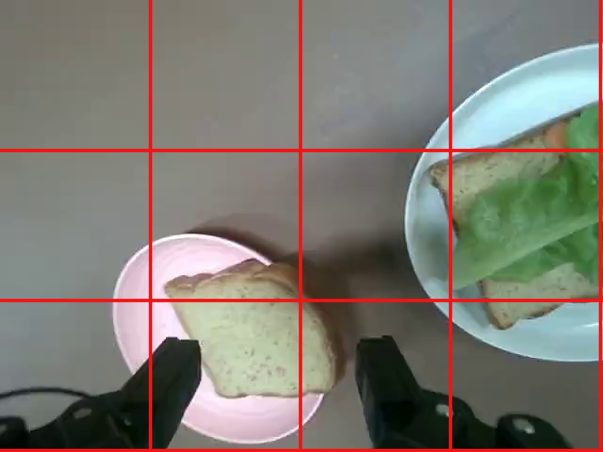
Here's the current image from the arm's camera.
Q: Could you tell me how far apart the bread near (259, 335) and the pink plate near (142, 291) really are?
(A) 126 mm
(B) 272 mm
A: (A)
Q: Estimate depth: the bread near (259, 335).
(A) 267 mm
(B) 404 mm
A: (A)
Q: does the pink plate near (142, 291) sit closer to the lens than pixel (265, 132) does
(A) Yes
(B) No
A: (B)
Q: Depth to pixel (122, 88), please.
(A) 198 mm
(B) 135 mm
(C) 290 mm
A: (C)
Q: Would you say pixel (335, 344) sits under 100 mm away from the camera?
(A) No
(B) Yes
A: (A)
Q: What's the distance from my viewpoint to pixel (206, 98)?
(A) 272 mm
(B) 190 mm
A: (A)
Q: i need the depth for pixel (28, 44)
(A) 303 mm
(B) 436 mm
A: (A)
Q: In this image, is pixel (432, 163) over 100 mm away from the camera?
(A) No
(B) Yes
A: (B)
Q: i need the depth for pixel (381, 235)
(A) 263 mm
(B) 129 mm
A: (A)
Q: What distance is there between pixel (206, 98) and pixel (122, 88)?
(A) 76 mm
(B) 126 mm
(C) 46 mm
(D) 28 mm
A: (A)
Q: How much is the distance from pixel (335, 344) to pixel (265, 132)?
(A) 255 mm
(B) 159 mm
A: (B)
